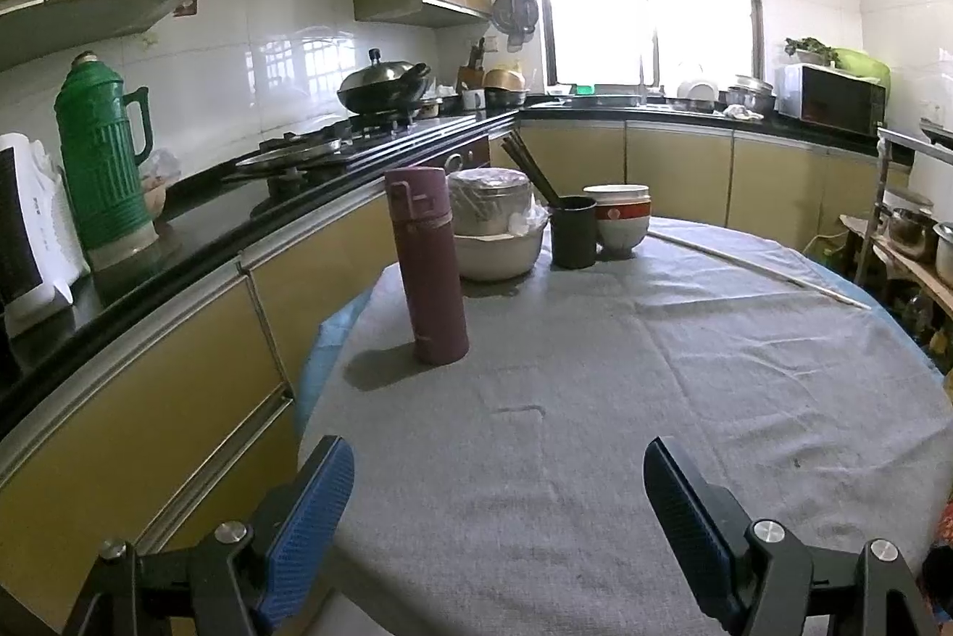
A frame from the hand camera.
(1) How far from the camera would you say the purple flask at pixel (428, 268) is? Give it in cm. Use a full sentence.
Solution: The distance from the camera to the purple flask at pixel (428, 268) is 45.6 cm.
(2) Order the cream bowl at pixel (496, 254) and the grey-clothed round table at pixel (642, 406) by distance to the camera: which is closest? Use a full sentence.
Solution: Comparing how far the cream bowl at pixel (496, 254) and the grey-clothed round table at pixel (642, 406) are from the camera, the nearer is the grey-clothed round table.
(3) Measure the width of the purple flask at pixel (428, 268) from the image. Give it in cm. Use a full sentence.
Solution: The purple flask at pixel (428, 268) is approximately 6.1 cm in width.
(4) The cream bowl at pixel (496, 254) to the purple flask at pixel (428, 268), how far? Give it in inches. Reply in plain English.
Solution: Straight-line distance, the cream bowl at pixel (496, 254) to the purple flask at pixel (428, 268): 8.0 in.
